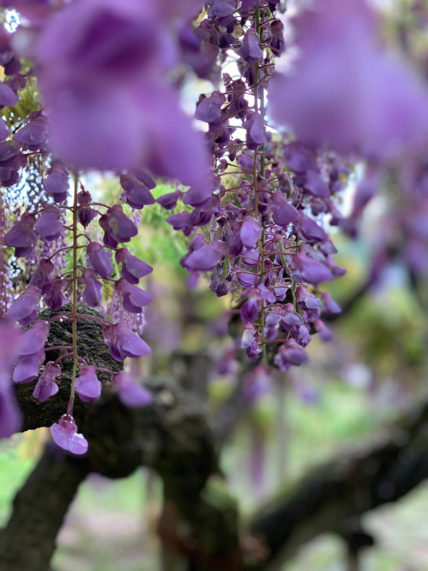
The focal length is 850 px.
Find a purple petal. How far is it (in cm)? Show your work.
Pixel: (205, 256)
Edge pixels: (186, 267), (225, 245)
Apparent size = sqrt((225 - 186)^2 + (267 - 245)^2) = 45 px
Physical size: about 2.2 cm
Depth = focal length * physical size / apparent size = 850 * 2.2 / 45 = 41.6 cm
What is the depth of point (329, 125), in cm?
22.4
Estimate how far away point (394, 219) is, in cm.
32.9
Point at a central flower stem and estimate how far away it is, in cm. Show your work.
Pixel: (255, 187)
Edge pixels: (258, 7), (266, 364)
Apparent size = sqrt((266 - 258)^2 + (364 - 7)^2) = 357 px
Physical size: about 18.9 cm
Depth = focal length * physical size / apparent size = 850 * 18.9 / 357 = 45.0 cm
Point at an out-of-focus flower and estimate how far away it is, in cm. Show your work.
Pixel: (130, 391)
Edge pixels: (113, 375), (147, 404)
Apparent size = sqrt((147 - 113)^2 + (404 - 375)^2) = 45 px
Physical size: about 2.2 cm
Depth = focal length * physical size / apparent size = 850 * 2.2 / 45 = 41.6 cm
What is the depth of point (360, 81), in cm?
22.6
